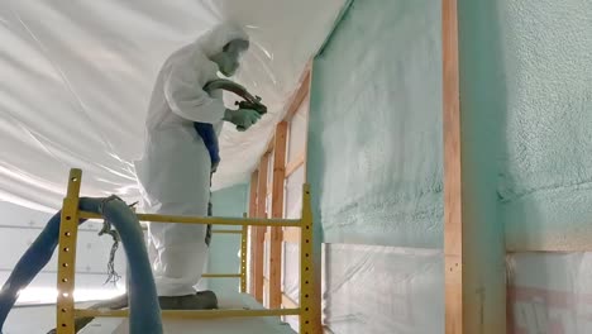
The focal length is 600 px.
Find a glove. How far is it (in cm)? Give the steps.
Pixel: (242, 118)
Edges: (224, 117), (258, 119)
Size in pixels = √((258 - 224)² + (119 - 117)²) = 34 px
Real size ≈ 21.2 cm
Depth = focal length × real size / size in pixels = 600 × 21.2 / 34 = 374.1 cm
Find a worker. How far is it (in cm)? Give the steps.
Pixel: (186, 161)
Edges: (166, 308), (204, 34)
Size in pixels = √((204 - 166)² + (308 - 34)²) = 277 px
Real size ≈ 160.7 cm
Depth = focal length × real size / size in pixels = 600 × 160.7 / 277 = 348.1 cm
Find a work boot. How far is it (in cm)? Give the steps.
Pixel: (190, 301)
Edges: (160, 303), (216, 300)
Size in pixels = √((216 - 160)² + (303 - 300)²) = 56 px
Real size ≈ 33.3 cm
Depth = focal length × real size / size in pixels = 600 × 33.3 / 56 = 356.8 cm
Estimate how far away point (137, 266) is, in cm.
203.7
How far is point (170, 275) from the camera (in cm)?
348.1
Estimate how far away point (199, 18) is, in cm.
373.3
